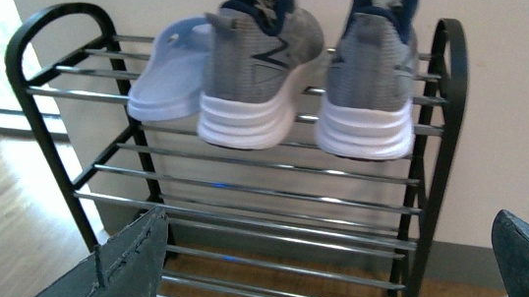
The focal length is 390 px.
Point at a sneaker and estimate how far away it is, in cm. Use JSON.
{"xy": [268, 43], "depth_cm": 32.8}
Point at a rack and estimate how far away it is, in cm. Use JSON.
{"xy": [355, 223], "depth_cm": 71.1}
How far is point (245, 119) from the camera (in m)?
0.338
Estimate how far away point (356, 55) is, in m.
0.308
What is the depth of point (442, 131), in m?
0.338
